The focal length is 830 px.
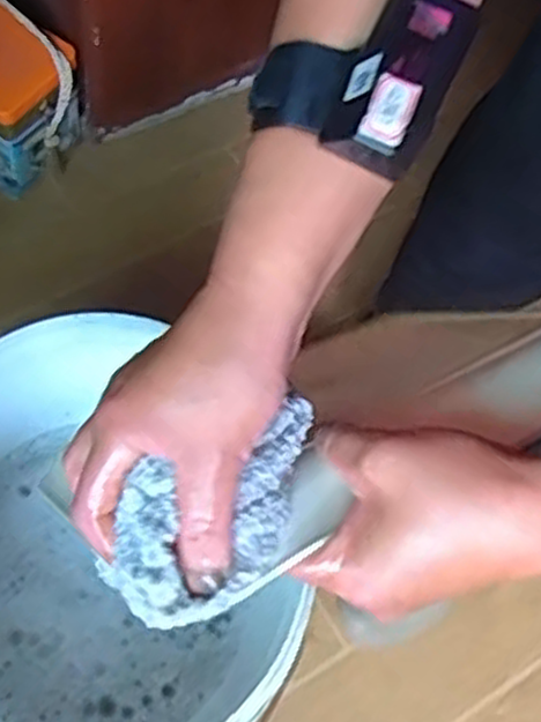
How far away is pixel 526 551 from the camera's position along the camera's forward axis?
0.329 meters

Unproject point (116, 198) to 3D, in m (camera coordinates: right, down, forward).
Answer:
(-0.208, -0.220, 1.087)

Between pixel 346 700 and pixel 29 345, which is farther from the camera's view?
pixel 346 700

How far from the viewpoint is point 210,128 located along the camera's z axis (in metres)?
1.137

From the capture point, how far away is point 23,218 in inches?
41.72

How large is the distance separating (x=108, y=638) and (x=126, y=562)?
460 millimetres

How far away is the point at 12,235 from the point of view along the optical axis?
1.048 meters

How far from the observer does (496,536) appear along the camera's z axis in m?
0.329

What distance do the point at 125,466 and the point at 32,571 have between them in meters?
0.472

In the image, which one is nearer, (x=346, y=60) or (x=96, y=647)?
(x=346, y=60)

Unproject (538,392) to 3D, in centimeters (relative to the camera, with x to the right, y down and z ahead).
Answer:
(11.8, 0.9, 42.3)

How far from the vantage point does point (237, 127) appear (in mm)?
1138

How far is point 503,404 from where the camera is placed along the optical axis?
0.419 m

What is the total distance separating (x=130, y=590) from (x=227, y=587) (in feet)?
0.118

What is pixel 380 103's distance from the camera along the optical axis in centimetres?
28.5

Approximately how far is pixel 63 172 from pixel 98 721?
65.4cm

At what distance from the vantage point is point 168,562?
322 millimetres

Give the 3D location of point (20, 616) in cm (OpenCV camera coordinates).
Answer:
(-21.9, 21.5, 74.1)

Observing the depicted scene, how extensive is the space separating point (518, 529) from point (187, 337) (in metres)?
0.131

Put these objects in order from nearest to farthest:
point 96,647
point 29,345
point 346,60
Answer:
point 346,60 → point 29,345 → point 96,647

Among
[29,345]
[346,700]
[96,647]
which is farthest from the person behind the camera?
[346,700]

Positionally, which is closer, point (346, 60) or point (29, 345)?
point (346, 60)
